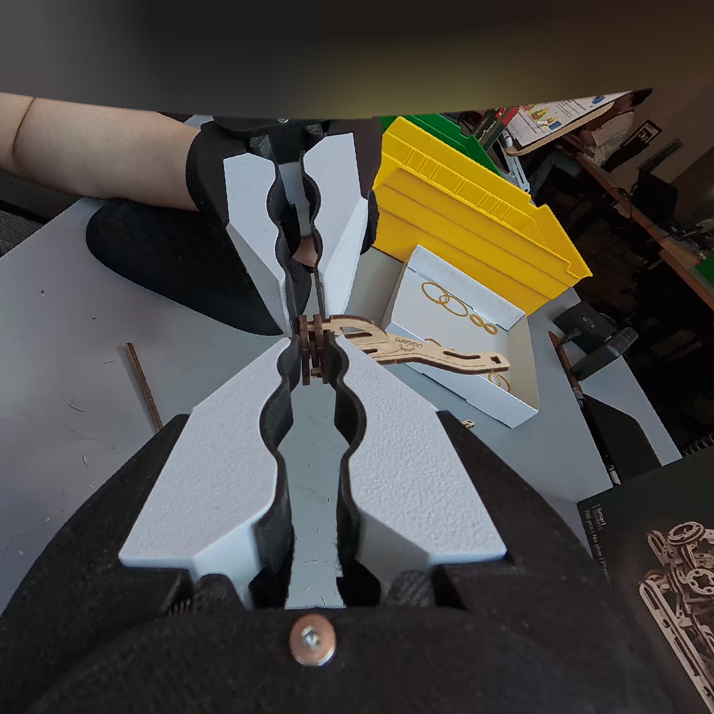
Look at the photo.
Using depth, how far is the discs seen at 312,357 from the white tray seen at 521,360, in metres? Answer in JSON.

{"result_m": 0.377}

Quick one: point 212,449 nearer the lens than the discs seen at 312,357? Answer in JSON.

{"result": true}

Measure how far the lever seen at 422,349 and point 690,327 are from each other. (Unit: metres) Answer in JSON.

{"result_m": 2.493}

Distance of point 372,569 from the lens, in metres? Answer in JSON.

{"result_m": 0.075}

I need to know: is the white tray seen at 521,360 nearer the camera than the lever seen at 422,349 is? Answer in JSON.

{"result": false}

